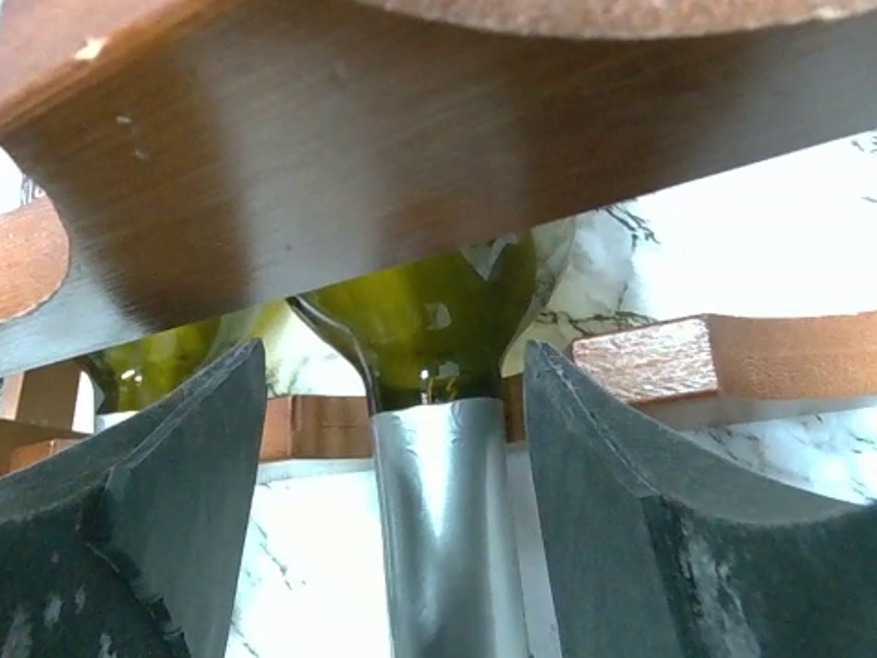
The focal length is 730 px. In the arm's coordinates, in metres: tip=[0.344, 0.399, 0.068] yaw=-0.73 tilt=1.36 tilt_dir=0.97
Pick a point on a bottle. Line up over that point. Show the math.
Bottle: at (424, 329)
Going straight down, the gripper lands at: (391, 363)
Offset right in the picture ≈ 0.010 m
Offset up in the picture ≈ 0.004 m
Picture right, in the arm's axes = (cos(yaw), sin(yaw)) = (cos(-0.73), sin(-0.73)) = (0.745, -0.667)
Picture up, in the arm's axes = (-sin(yaw), cos(yaw)) = (0.667, 0.745)
Move = offset right × picture right + offset up × picture up = 0.010 × (0.745, -0.667) + 0.004 × (0.667, 0.745) = (0.010, -0.004) m
Goal = tip + move = (0.344, 0.399) + (0.010, -0.004) = (0.354, 0.395) m
Length of the move = √(0.010² + (-0.004)²) = 0.011 m
Lined up before moving (within 0.02 m)? 0.011 < 0.02, so yes
